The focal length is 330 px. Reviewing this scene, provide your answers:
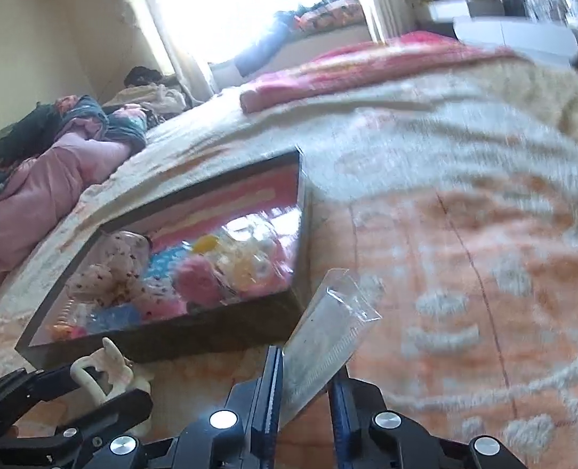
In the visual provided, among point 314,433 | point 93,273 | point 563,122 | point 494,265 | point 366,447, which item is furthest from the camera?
point 563,122

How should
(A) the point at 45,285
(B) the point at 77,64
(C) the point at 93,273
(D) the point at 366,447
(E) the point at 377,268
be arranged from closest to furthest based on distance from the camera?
(D) the point at 366,447
(E) the point at 377,268
(C) the point at 93,273
(A) the point at 45,285
(B) the point at 77,64

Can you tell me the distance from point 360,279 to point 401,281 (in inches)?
1.06

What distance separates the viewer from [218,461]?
6.1cm

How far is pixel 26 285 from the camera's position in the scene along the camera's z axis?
1.687 ft

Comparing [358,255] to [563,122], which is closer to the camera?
[358,255]

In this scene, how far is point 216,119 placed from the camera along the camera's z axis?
0.988m

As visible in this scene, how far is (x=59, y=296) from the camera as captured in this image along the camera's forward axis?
312 mm

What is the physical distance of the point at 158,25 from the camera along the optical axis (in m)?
2.124

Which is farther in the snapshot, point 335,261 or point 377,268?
point 335,261

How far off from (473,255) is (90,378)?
247mm

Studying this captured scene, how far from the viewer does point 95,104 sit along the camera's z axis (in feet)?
4.029

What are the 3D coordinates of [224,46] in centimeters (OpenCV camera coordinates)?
(-60.2, -175.0, 262.0)

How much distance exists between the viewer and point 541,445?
0.262 feet

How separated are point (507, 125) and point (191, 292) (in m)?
0.373

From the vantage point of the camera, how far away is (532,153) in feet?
0.791

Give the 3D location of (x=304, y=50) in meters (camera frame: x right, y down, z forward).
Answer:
(0.109, -1.569, 2.459)

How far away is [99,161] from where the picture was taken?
96.6cm

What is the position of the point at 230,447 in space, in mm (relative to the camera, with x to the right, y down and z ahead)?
(-15, 51, 66)

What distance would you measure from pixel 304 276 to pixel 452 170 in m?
0.174

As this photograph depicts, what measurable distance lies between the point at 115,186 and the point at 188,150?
25.6 centimetres

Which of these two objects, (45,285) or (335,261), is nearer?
(335,261)

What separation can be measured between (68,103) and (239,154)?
4.078 ft
